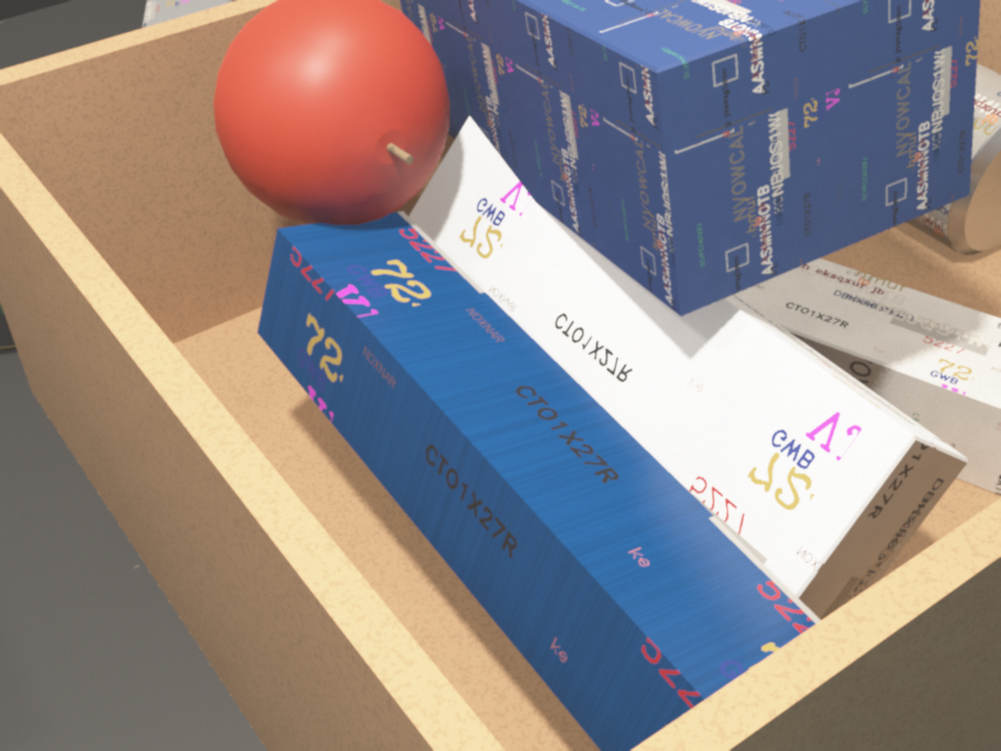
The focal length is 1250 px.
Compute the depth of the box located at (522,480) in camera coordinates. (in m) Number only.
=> 0.305
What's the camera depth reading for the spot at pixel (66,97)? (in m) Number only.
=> 0.387
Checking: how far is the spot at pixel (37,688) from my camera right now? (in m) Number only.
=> 0.356
